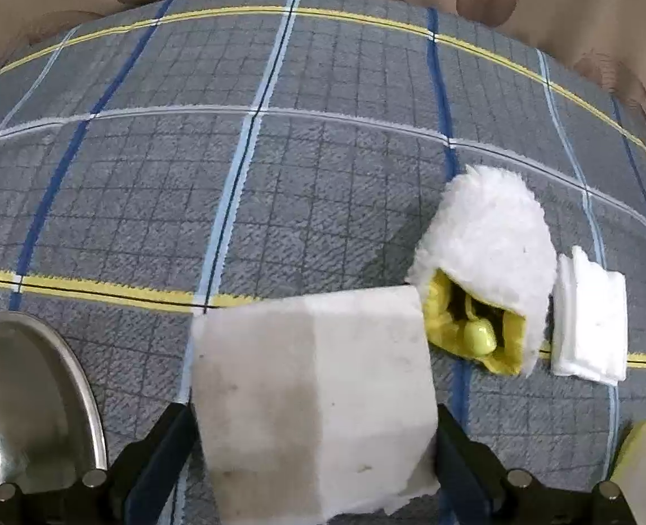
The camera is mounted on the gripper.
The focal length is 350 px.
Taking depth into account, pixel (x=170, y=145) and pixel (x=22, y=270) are 0.100 meters apart.
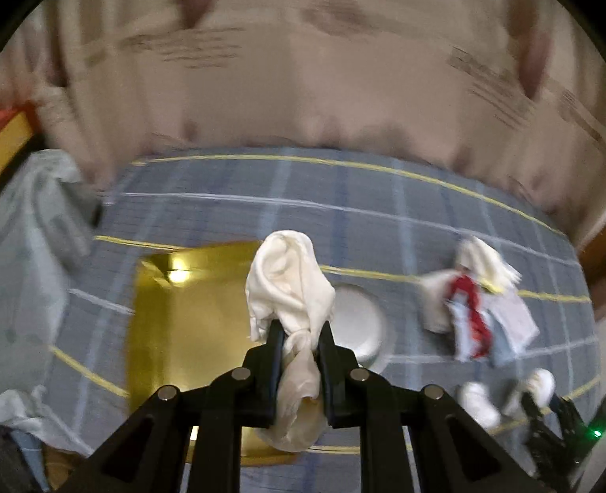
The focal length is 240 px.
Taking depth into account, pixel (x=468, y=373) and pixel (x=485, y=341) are 0.047 meters apart.
